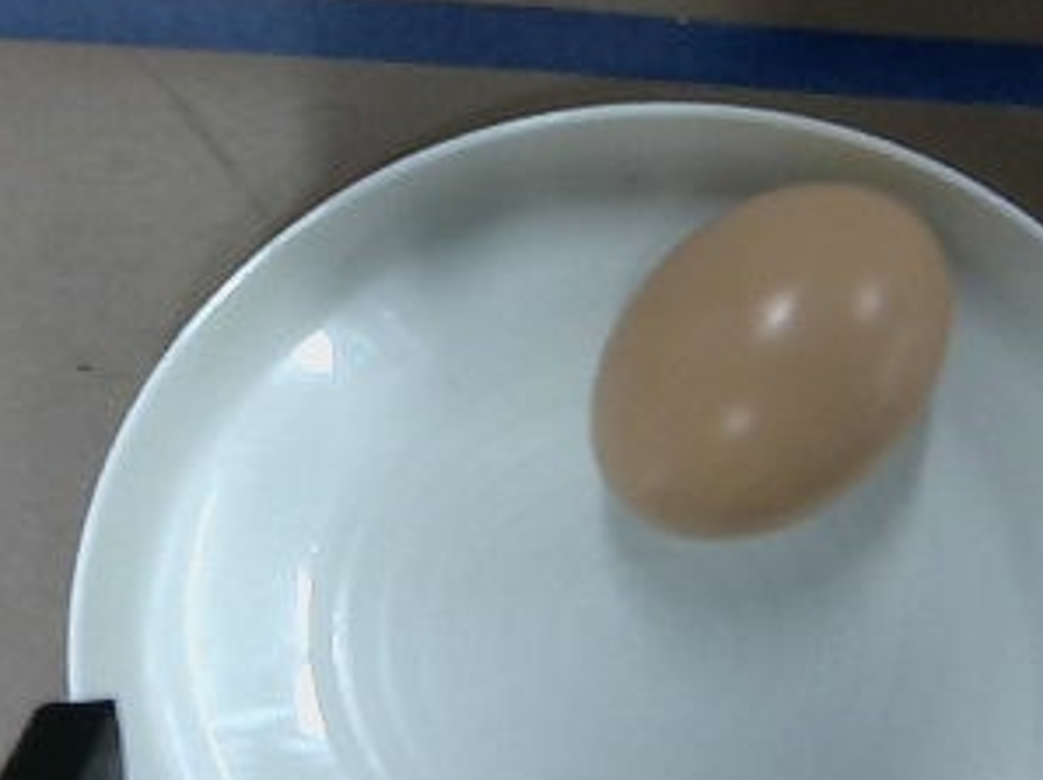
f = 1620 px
Is the breadth of the brown egg smaller than 9 centimetres? (yes/no) yes
Which would the camera see as farther away: the round plain white shallow plate or the brown egg? Reply in plain English. The round plain white shallow plate is the more distant one.
How far do you reckon the brown egg at x=778, y=348 is from the round plain white shallow plate at x=516, y=774? Reply in plain English. My estimate is 9.1 centimetres.
